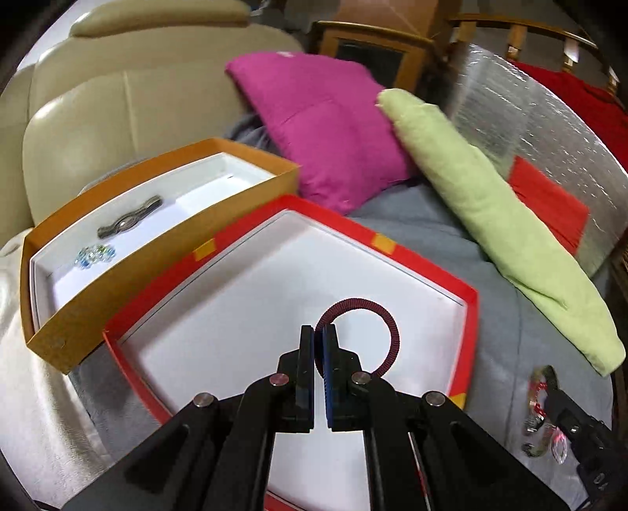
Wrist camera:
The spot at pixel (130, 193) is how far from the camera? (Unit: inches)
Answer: Maybe 9.5 in.
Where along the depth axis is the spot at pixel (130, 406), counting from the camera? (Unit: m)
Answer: I'd estimate 0.133 m.
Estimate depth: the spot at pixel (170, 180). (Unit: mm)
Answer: 286 mm or so.
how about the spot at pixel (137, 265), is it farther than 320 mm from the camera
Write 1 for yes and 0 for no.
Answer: 0
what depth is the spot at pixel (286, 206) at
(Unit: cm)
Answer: Estimated at 30.6 cm.
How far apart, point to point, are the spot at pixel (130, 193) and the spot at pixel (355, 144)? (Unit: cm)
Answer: ~33.6 cm
